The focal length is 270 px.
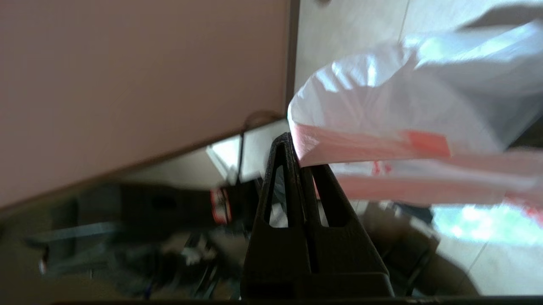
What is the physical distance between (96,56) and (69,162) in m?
0.227

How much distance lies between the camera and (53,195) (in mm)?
575

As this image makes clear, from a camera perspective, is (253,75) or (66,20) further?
(253,75)

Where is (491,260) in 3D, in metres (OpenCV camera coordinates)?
(0.486, 0.231, 0.599)

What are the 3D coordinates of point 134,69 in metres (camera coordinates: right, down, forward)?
(-0.287, -0.179, 0.579)

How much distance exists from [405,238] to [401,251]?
9.6cm

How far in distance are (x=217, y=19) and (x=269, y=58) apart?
20.0 centimetres

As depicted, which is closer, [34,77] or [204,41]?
[34,77]

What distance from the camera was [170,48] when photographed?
2.002 ft

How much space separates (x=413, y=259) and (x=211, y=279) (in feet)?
1.594

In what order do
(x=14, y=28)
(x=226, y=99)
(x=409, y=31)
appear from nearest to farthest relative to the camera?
(x=14, y=28) < (x=409, y=31) < (x=226, y=99)

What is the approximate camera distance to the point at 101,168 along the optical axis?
0.616 m

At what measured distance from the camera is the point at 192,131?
73.6 centimetres

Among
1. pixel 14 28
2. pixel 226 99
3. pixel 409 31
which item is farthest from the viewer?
pixel 226 99

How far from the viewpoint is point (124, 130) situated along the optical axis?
61.8 centimetres

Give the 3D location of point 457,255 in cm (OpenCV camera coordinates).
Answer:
(44.9, 24.1, 65.5)

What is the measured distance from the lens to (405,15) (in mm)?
574

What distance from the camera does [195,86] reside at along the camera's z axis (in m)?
0.687

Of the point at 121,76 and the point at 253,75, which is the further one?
the point at 253,75

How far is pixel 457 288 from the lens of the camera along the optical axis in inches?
26.86

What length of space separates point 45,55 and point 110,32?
11.5cm

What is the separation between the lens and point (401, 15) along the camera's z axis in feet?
1.901

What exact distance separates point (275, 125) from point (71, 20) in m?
0.686
